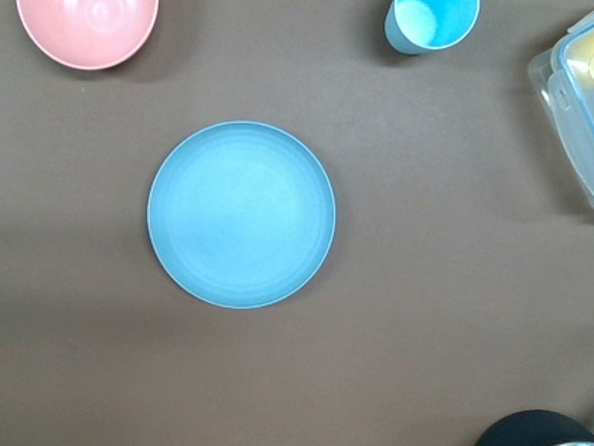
camera-to-spot at pixel (x=492, y=206) distance	0.626 m
the spot at pixel (x=375, y=395) range from camera	0.636 m
the spot at pixel (x=552, y=298) depth from viewpoint	0.640 m
true distance the spot at pixel (x=307, y=164) to the spot at pixel (x=375, y=395)	0.278 m
the spot at pixel (x=9, y=432) z-depth	0.608 m
the spot at pixel (x=307, y=164) depth (from camera)	0.604 m
range to the spot at pixel (x=245, y=238)	0.607 m
